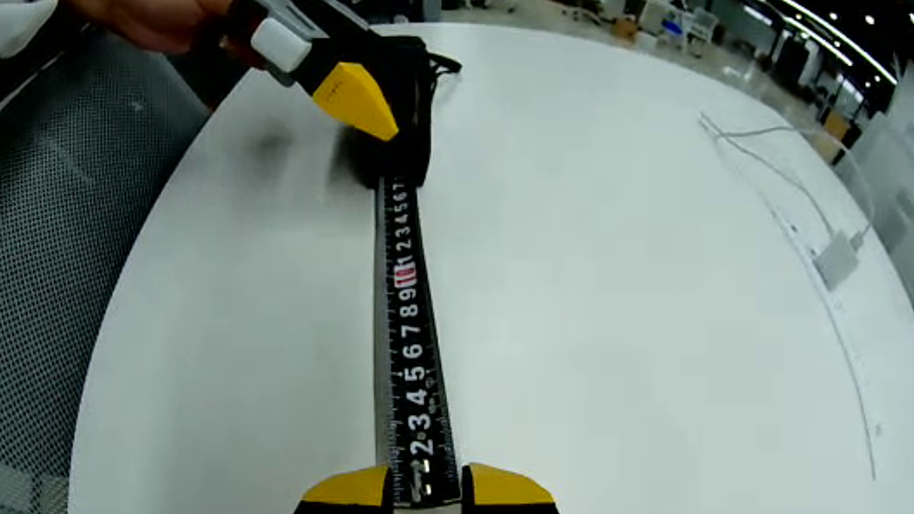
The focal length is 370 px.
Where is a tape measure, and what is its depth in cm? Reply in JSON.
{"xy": [414, 423], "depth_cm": 12.7}
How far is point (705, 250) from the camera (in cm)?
19.8
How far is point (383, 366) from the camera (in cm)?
15.4
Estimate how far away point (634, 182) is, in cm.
24.0
